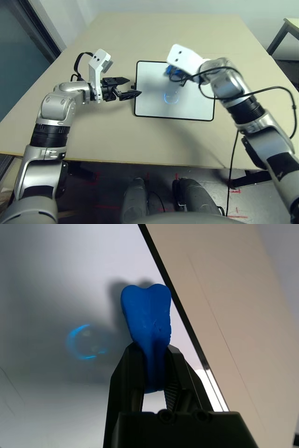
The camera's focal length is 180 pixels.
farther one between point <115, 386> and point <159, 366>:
point <159, 366>
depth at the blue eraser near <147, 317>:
0.117 metres
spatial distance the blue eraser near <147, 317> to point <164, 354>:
0.026 metres
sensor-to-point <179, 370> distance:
0.096 metres
